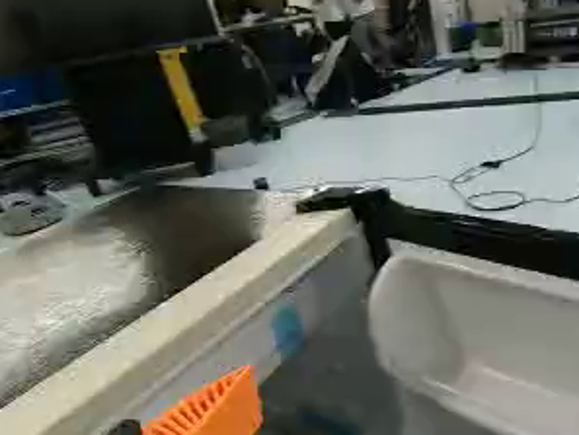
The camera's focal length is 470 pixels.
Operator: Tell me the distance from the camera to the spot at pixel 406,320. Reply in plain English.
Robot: The camera is separated from the spot at pixel 406,320 by 0.45m.
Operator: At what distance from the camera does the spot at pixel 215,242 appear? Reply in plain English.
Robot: The camera sees the spot at pixel 215,242 at a depth of 0.50m.
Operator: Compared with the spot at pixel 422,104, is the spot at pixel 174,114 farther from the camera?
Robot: no
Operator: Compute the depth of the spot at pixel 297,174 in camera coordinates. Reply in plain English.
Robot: The estimated depth of the spot at pixel 297,174 from the camera is 3.74m.
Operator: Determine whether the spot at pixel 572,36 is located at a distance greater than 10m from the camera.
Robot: no
